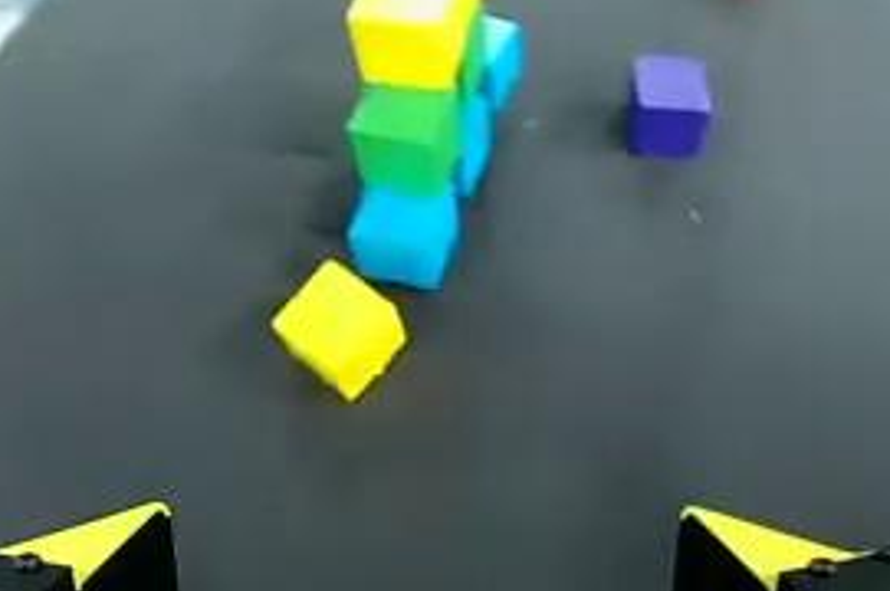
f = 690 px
* **real distance the yellow cube at x=343, y=329 to the blue cube at x=402, y=234:** 4 centimetres
* **the blue cube at x=402, y=234 distance from lens:** 24 centimetres
* **depth at the green cube at x=402, y=126:** 22 centimetres
* **depth reading for the yellow cube at x=343, y=329:** 22 centimetres
* **true width of the yellow cube at x=343, y=329:** 4 centimetres
